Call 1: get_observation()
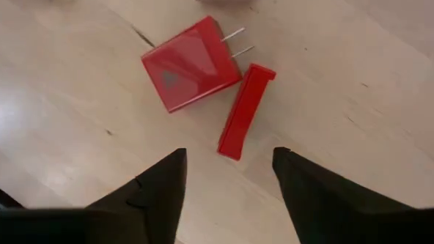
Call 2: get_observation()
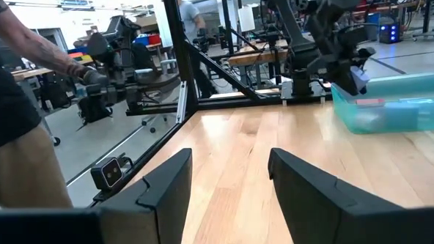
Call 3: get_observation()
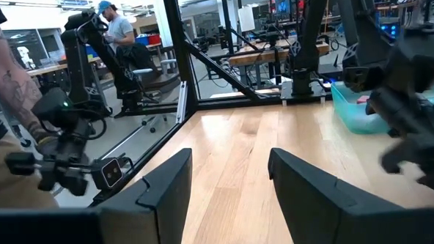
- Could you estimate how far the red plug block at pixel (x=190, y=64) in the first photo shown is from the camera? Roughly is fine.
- Maybe 0.15 m.
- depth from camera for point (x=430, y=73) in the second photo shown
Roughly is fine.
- Roughly 0.61 m.
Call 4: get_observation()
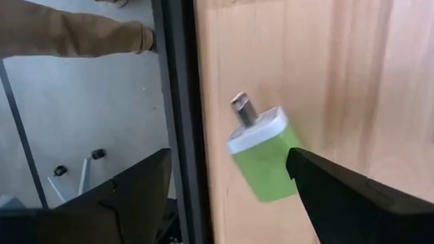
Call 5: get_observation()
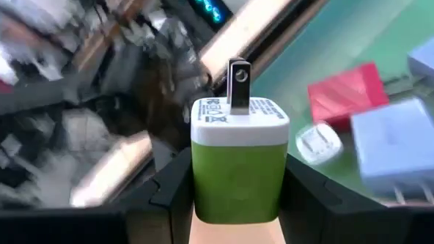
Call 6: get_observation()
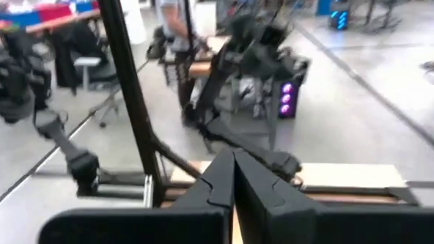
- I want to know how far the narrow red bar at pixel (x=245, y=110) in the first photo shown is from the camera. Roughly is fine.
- The depth is 0.15 m.
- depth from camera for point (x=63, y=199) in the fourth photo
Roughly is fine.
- It's roughly 1.52 m from the lens.
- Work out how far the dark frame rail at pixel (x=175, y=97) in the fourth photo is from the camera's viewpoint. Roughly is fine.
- Somewhere near 0.16 m.
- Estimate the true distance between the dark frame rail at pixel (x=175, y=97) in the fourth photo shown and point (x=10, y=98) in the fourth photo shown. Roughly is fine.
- Around 1.90 m, point to point.
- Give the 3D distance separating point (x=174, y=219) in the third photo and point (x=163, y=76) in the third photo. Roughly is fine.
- approx 3.26 m
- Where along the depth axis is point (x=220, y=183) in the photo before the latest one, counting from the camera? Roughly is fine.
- It's 0.08 m away.
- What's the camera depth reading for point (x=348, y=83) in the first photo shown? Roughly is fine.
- 0.16 m, roughly.
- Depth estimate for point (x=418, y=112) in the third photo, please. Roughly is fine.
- Somewhere near 0.31 m.
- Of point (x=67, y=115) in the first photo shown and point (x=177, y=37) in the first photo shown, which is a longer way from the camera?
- The farther one is point (x=67, y=115) in the first photo shown.
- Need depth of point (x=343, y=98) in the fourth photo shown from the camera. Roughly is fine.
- The camera is 0.13 m from point (x=343, y=98) in the fourth photo shown.
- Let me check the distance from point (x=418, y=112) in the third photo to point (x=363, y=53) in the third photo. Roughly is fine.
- Straight line: 0.13 m.
